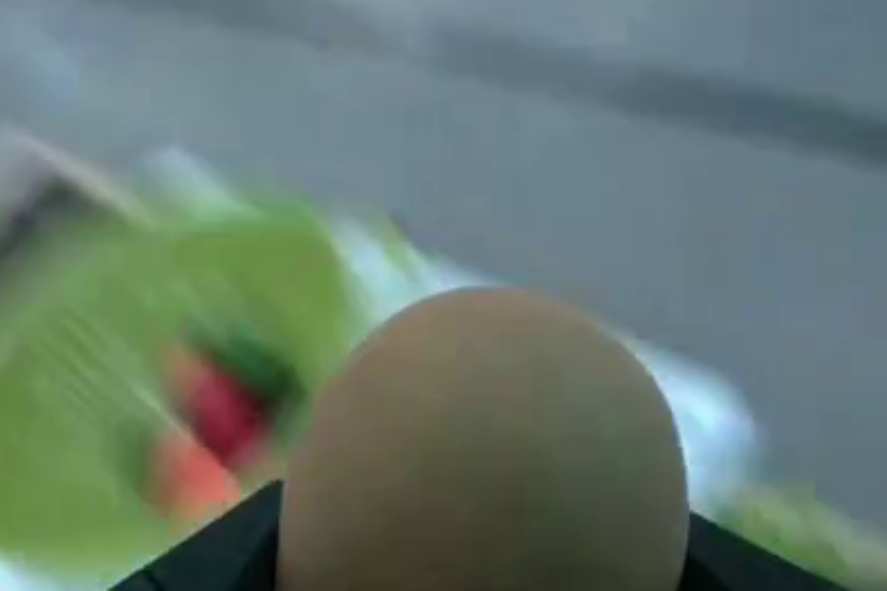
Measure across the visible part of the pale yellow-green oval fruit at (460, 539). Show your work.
Actual span ≈ 4.5 cm
Edge pixels: (281, 539), (686, 539)
Apparent span = 686 − 281 = 405 px
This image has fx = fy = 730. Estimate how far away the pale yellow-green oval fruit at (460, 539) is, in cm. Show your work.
Depth = focal length × actual span ÷ apparent span = 730 × 4.5 ÷ 405 = 8.1 cm
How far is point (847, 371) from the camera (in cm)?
125.1
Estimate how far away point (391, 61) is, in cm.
210.6
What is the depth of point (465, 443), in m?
0.08
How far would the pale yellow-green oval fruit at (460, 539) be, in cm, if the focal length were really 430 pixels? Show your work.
Depth = focal length × actual span ÷ apparent span = 430 × 4.5 ÷ 405 = 4.8 cm
